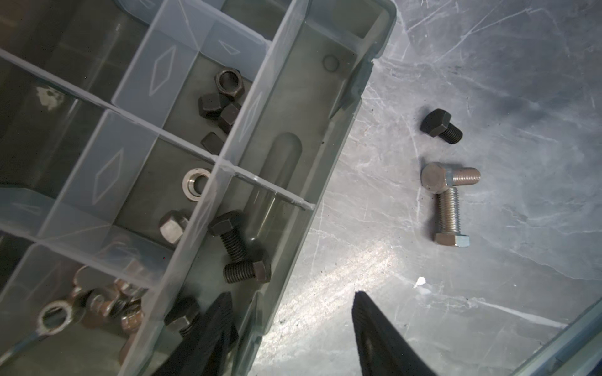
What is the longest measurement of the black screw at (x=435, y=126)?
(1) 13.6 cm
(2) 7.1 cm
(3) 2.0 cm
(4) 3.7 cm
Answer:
(4) 3.7 cm
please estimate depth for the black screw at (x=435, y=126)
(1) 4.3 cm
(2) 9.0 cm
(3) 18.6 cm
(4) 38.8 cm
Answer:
(3) 18.6 cm
